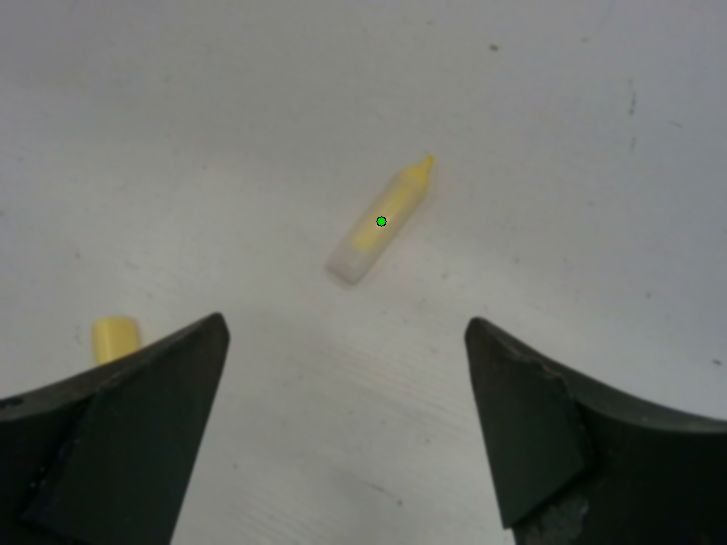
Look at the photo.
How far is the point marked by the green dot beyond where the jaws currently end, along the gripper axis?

0.121 m

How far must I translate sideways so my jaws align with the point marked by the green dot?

0.016 m right

